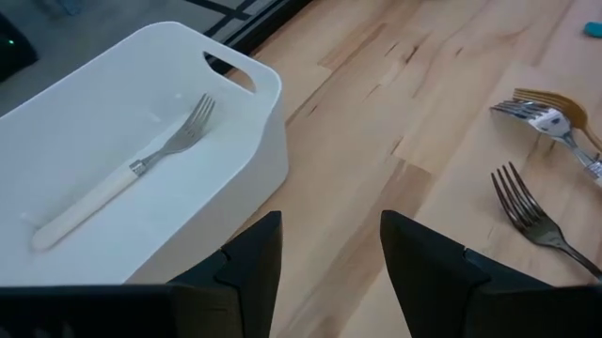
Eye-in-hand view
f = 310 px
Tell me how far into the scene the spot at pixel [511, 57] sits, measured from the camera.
About 27.2 centimeters.
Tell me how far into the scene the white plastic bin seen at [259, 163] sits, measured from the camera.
About 18.5 centimeters.
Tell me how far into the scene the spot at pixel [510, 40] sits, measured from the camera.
About 28.4 centimeters.
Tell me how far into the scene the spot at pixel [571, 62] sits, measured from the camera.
About 26.1 centimeters.
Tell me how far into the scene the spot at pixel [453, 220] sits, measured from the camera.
About 20.1 centimeters.
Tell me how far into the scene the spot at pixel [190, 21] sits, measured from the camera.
About 191.0 centimeters.
